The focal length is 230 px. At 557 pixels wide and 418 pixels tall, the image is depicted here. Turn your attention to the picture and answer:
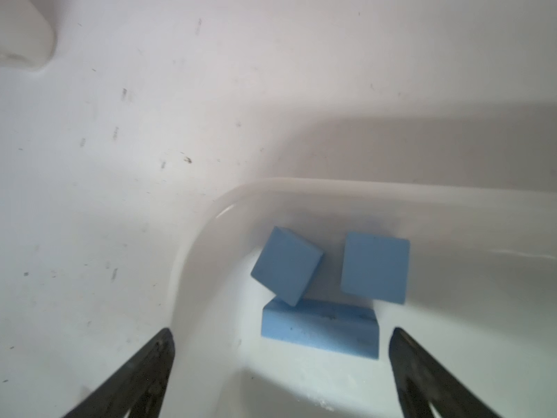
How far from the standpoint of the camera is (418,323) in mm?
133

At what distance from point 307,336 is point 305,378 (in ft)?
0.146

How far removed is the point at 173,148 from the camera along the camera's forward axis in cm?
19.6

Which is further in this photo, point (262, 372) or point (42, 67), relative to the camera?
point (42, 67)

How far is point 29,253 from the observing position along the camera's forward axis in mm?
229

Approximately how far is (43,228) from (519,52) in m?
0.393

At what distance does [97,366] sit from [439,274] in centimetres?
26.1

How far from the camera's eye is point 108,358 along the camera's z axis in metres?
0.192

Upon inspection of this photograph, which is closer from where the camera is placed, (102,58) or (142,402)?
(142,402)

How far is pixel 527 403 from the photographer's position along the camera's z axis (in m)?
0.117

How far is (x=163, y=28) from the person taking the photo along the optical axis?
213 mm

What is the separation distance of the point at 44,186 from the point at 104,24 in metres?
0.162

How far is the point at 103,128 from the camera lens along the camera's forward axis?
220mm

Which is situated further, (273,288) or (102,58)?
(102,58)

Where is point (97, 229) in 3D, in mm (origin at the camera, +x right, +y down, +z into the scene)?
(-159, 16, 209)

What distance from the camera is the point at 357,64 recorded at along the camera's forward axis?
0.528 feet

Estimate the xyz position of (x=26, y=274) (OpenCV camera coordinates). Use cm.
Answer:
(-24.0, 5.8, 22.7)
